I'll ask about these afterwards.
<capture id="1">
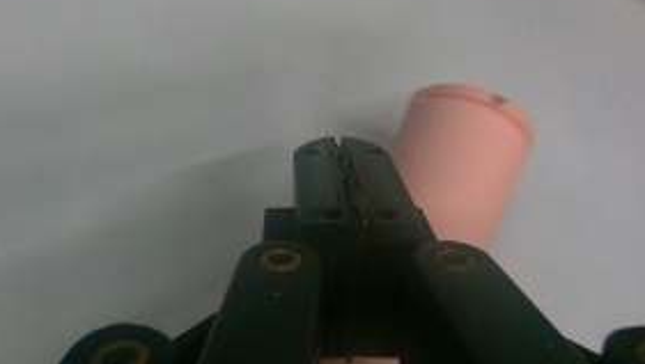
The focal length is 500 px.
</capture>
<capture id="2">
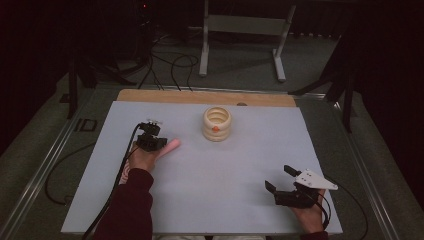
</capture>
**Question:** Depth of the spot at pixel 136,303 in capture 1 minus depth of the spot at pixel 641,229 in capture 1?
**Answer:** -3.1 cm

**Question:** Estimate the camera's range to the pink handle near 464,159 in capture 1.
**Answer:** 10.0 cm

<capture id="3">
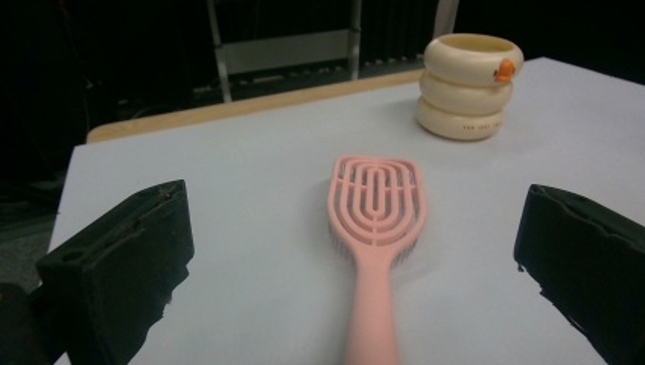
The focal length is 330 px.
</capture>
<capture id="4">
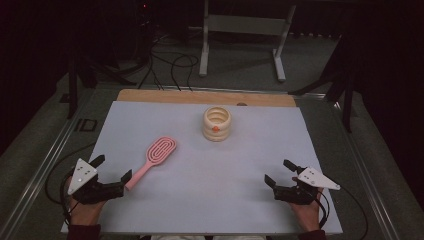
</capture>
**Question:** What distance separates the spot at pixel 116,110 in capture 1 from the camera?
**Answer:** 13.1 cm

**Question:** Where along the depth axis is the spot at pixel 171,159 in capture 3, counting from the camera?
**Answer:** 35.6 cm

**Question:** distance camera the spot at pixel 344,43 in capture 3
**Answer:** 191.4 cm

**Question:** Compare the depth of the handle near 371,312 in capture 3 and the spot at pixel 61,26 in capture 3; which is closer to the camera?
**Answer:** the handle near 371,312 in capture 3

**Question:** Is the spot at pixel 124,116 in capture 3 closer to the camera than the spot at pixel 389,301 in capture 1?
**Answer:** no

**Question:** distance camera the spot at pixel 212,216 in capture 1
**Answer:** 12.8 cm

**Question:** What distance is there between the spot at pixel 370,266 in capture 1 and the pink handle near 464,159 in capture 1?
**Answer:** 3.4 cm

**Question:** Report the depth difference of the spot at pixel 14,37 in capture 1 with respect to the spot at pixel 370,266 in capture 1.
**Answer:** 5.1 cm

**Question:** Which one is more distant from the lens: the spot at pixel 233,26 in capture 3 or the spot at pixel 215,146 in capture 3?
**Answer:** the spot at pixel 233,26 in capture 3

